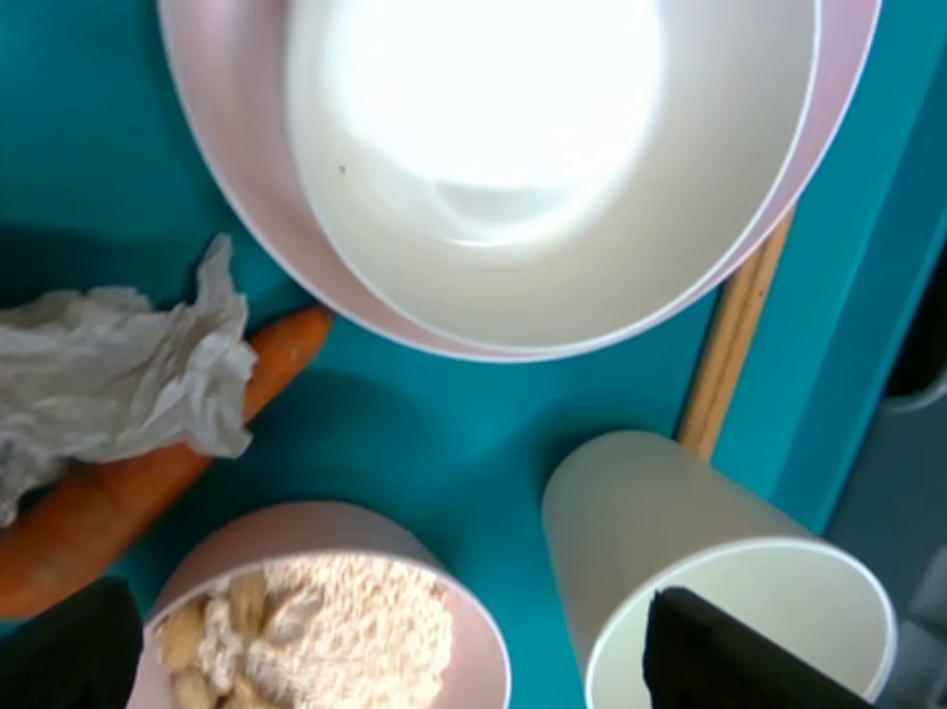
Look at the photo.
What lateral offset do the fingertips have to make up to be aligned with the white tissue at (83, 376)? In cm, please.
7.6 to the left
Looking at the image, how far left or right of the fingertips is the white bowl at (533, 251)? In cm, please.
4.1 to the right
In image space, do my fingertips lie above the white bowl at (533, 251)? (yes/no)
no
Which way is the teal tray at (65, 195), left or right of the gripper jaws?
left
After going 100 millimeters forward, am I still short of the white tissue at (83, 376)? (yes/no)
no
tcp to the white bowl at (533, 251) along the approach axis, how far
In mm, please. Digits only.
121
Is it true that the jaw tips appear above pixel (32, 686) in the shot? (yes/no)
yes
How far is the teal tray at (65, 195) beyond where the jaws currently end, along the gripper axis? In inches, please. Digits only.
4.3
